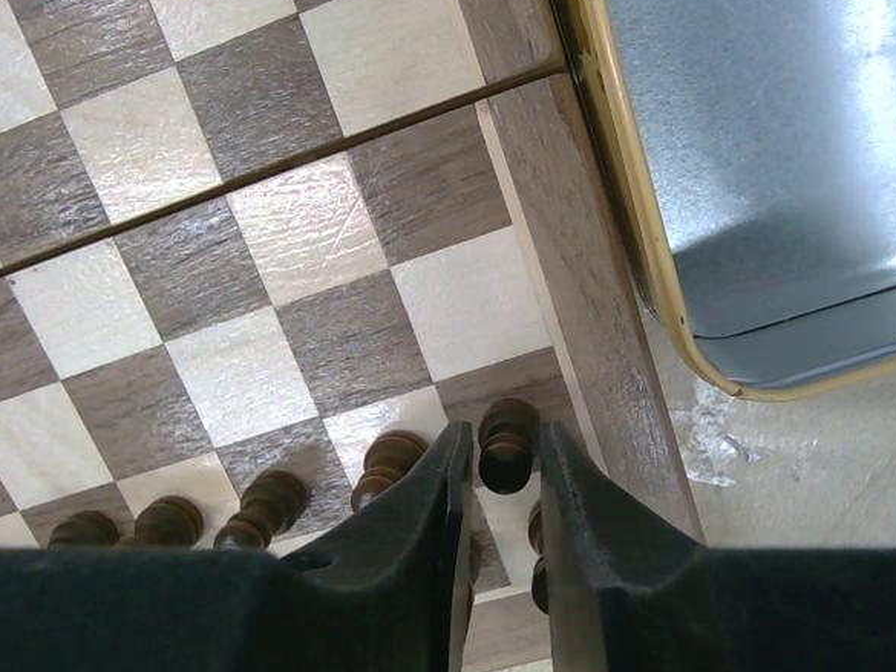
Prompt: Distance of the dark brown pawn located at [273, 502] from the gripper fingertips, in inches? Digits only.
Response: 2.4

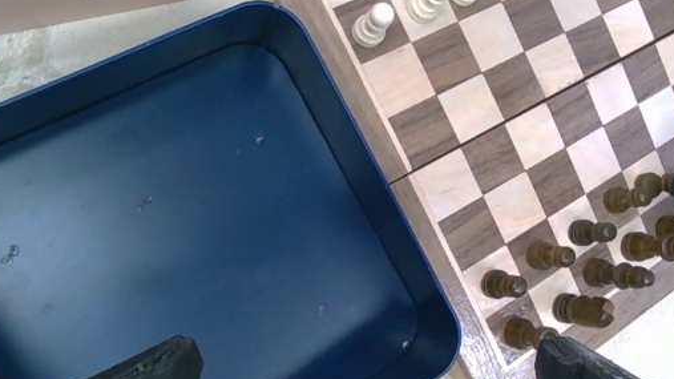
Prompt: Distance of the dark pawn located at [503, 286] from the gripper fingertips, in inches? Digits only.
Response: 6.1

